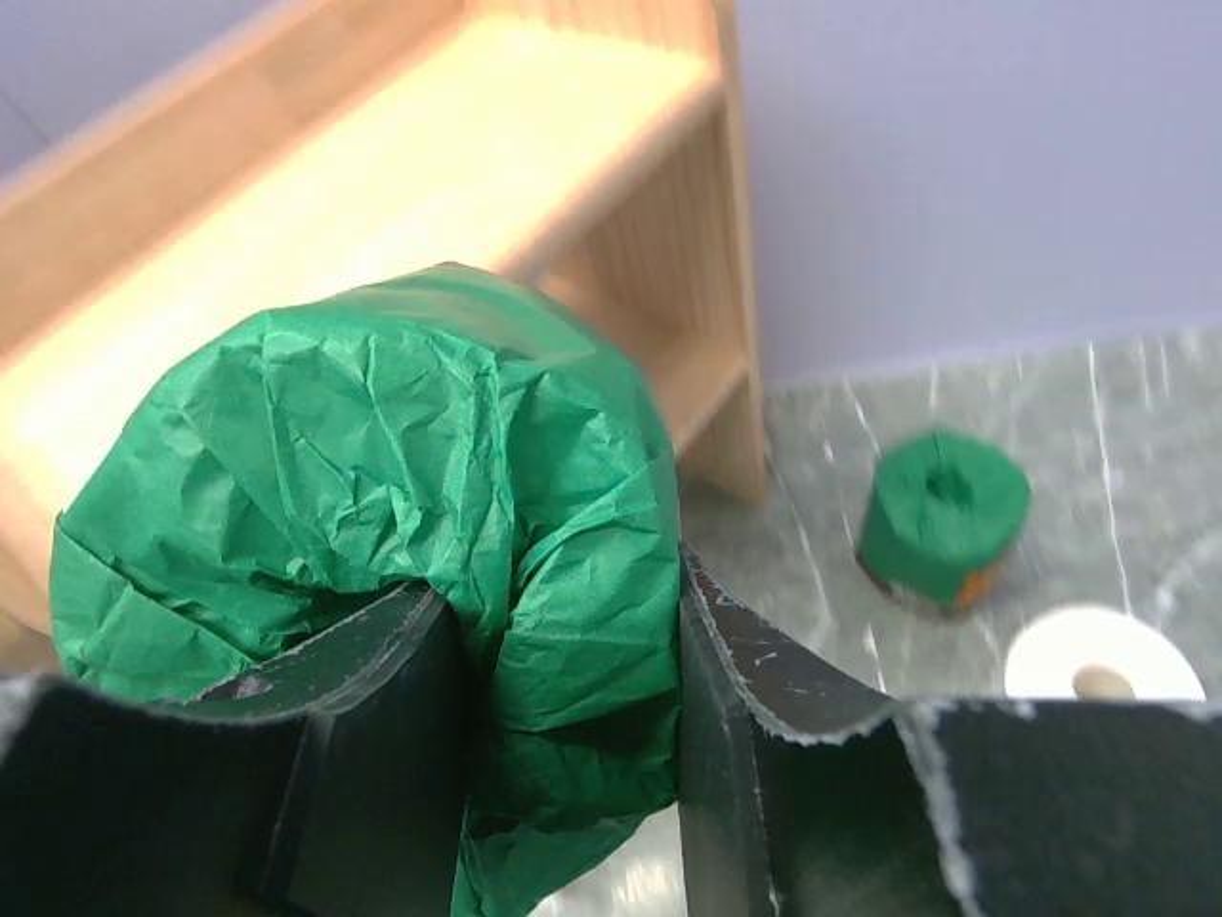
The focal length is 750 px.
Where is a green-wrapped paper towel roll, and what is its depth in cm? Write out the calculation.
Position in the image: (948, 497)
Opposite edges: (917, 594), (969, 438)
Size in pixels = √((969 - 917)² + (594 - 438)²) = 164 px
Real size ≈ 12.9 cm
Depth = focal length · real size / size in pixels = 750 · 12.9 / 164 = 59.0 cm
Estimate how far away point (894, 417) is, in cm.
74.4
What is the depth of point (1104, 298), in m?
0.71
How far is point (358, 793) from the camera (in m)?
0.06
